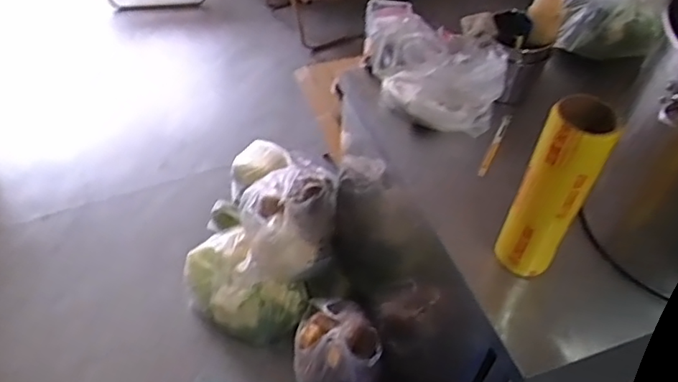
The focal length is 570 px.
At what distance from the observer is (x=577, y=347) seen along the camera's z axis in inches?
34.96

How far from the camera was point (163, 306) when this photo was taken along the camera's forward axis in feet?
6.536

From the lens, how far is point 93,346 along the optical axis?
1.884 meters

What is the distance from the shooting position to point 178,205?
2065 millimetres

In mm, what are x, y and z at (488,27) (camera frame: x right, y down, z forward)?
(323, -353, 1228)

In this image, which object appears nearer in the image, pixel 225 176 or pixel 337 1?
pixel 225 176

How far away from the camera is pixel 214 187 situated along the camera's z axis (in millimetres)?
2093

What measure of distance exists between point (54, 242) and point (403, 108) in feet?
4.594

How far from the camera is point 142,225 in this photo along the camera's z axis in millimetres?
2028

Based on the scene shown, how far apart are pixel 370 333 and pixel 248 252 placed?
41.9 cm

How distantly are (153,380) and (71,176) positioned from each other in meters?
0.812

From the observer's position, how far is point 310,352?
1.478 meters

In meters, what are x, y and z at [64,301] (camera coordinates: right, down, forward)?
(-0.923, 0.373, 1.911)

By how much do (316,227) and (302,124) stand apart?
25.05 inches

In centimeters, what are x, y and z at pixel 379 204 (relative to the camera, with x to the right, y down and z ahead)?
(12.1, 4.0, 169.4)

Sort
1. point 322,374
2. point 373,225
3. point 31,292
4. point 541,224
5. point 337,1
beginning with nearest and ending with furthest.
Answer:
point 541,224, point 322,374, point 373,225, point 31,292, point 337,1

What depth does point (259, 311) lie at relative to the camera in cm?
166.8

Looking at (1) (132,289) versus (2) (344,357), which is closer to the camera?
(2) (344,357)

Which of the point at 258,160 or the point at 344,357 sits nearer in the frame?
the point at 344,357

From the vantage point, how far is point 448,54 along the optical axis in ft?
4.112

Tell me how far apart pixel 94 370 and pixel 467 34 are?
1547 millimetres

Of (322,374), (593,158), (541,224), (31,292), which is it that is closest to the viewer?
(593,158)

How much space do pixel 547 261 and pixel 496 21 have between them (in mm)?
566
